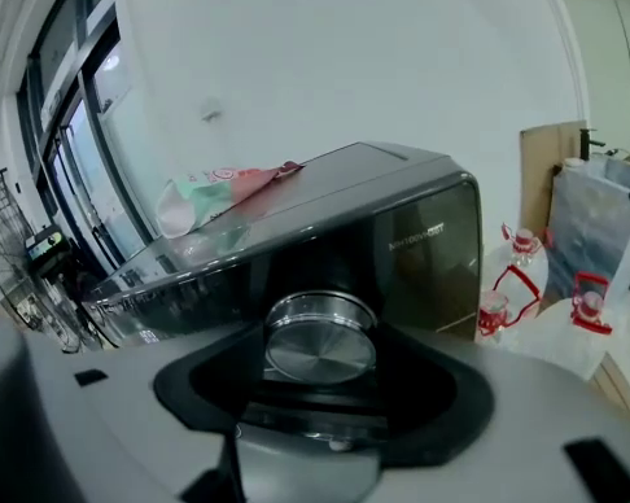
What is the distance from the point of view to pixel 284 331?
0.090 m

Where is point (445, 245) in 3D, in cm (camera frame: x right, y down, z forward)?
(6.5, -0.2, 8.7)

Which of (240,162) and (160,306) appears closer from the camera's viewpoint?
(160,306)

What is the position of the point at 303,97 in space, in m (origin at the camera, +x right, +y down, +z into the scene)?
(-0.045, -0.593, 0.622)

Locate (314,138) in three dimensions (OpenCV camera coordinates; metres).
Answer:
(-0.004, -0.457, 0.708)

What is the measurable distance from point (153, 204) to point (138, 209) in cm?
22.5

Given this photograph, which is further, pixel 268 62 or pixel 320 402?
pixel 268 62

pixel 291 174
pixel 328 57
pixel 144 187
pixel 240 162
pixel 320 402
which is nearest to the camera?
pixel 320 402

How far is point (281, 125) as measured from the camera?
0.689 m

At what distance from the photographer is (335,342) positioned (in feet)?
0.301

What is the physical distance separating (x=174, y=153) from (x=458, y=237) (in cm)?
115.5

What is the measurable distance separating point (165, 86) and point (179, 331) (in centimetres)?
113.2

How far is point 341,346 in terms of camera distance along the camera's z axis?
9.2 centimetres

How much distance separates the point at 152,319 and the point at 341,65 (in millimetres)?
884

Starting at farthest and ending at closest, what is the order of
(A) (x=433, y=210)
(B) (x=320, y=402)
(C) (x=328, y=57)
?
(C) (x=328, y=57) → (B) (x=320, y=402) → (A) (x=433, y=210)

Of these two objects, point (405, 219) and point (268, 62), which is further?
point (268, 62)

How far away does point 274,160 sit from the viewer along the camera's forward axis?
2.537ft

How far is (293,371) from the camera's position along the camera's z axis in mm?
102

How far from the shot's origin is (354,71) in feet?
1.794

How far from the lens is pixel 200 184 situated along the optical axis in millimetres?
227

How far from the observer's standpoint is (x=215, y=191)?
24.2 cm

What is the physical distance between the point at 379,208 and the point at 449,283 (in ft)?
0.203

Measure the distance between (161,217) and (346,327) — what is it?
31.5 cm
